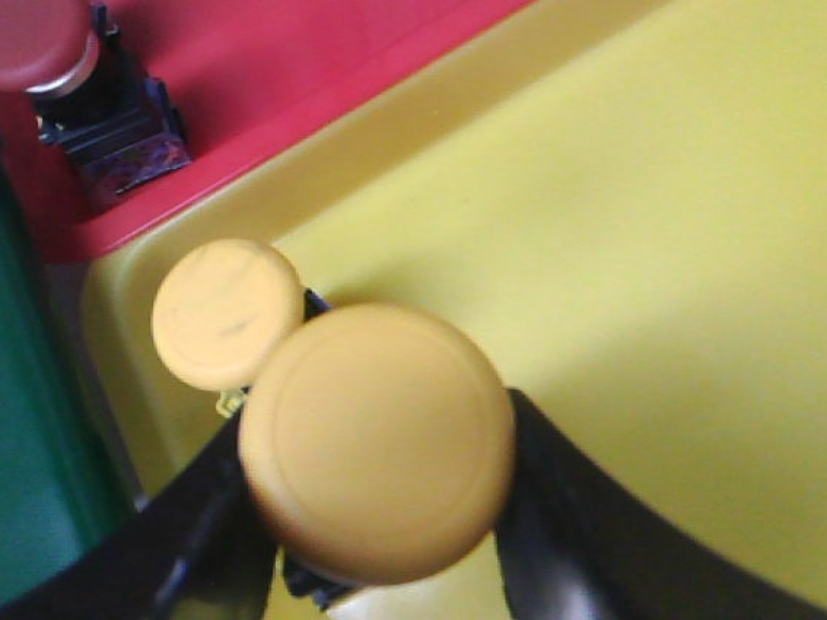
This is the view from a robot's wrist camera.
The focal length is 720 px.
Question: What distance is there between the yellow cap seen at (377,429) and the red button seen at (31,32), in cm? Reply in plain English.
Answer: ~18.1 centimetres

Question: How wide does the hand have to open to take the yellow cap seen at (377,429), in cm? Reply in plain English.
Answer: Maybe 3.6 centimetres.

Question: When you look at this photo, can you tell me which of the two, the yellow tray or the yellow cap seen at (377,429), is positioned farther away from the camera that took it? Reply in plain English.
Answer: That's the yellow tray.

